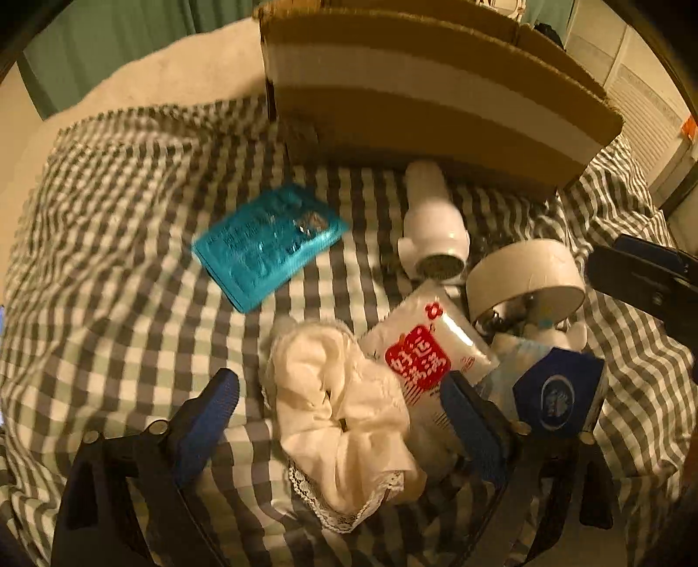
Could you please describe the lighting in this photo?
Dim and warm, with uneven shadows
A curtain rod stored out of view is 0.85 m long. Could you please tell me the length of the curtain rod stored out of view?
0.85 m
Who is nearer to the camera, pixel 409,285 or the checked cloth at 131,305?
checked cloth at 131,305
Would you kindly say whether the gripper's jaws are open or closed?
The gripper's jaws are open, with a gap between them.
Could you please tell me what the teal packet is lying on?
The checked cloth
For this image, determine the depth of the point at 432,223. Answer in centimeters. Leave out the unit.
15.0
